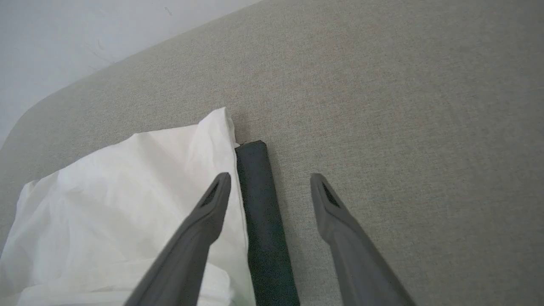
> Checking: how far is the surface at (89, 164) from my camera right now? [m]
0.252
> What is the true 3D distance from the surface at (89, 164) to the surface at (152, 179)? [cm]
11.2
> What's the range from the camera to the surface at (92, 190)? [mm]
236
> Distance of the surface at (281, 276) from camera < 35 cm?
Yes
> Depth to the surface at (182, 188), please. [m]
0.198
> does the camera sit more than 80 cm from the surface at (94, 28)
No
